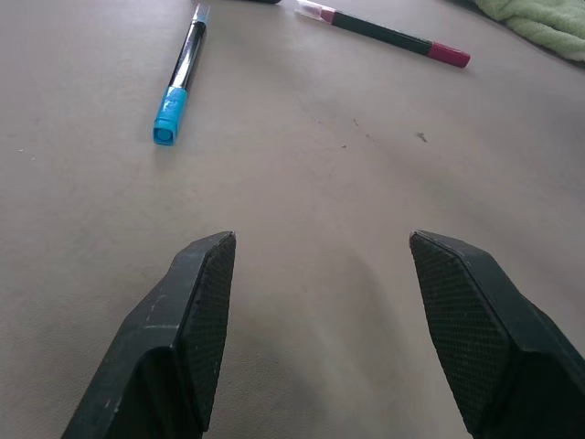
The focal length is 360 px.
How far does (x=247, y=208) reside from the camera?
13.6 centimetres

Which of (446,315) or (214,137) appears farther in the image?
(214,137)

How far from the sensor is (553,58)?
0.334 m

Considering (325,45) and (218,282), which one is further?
(325,45)

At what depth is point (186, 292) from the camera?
70 millimetres

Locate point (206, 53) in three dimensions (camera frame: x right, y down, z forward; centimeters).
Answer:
(-5.1, -9.9, 20.7)

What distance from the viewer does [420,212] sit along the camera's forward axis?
153 millimetres

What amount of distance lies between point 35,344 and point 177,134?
0.316ft

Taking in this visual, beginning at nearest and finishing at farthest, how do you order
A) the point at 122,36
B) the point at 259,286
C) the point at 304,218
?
the point at 259,286, the point at 304,218, the point at 122,36

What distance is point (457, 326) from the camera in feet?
0.249

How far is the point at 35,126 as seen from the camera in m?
0.142

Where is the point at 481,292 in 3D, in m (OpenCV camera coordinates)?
(0.035, 0.013, 0.067)

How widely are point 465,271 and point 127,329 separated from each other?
6.6 cm

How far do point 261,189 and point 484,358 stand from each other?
0.100m

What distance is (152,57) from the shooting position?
0.632 ft

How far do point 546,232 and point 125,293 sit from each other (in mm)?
174

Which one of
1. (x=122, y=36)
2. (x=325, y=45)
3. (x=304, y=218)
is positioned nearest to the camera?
(x=304, y=218)

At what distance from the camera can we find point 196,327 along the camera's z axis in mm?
66

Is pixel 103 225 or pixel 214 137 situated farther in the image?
pixel 214 137

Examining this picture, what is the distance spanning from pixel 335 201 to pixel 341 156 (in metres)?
0.031

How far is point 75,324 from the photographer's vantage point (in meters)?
0.096

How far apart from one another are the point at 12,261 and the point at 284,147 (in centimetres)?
10.9

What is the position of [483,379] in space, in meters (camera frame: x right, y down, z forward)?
(0.035, 0.029, 0.065)
